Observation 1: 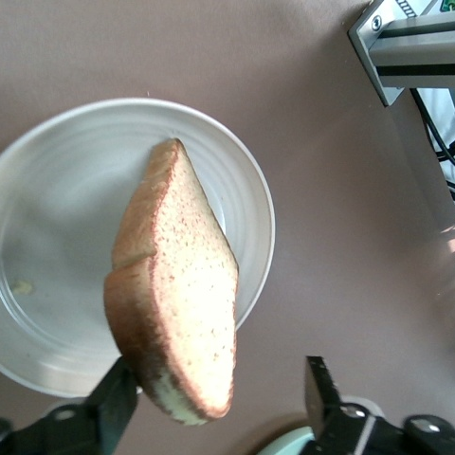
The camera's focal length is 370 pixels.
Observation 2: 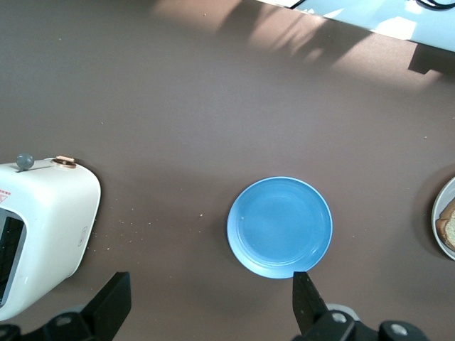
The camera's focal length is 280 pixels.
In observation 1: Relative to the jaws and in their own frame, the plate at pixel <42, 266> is 4.4 inches left, 1.4 inches up and 2.5 inches forward.
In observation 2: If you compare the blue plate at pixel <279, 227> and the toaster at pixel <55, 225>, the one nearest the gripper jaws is the toaster.
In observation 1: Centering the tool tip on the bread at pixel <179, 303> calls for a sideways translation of 0.7 inches left.
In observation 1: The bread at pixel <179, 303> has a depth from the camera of 6.1 inches.
